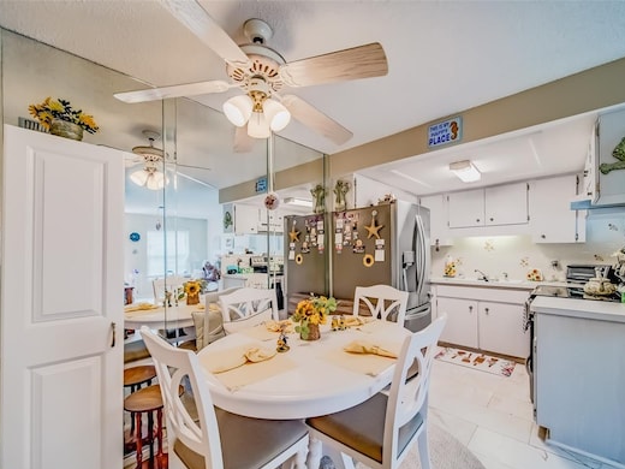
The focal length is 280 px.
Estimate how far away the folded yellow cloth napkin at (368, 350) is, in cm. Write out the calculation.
Edges: (343, 349), (398, 355)
Real span ≈ 28.1 cm
Span in pixels = √((398 - 343)² + (355 - 349)²) = 55 px
Distance = focal length × real span / span in pixels = 280 × 28.1 / 55 = 143.1 cm
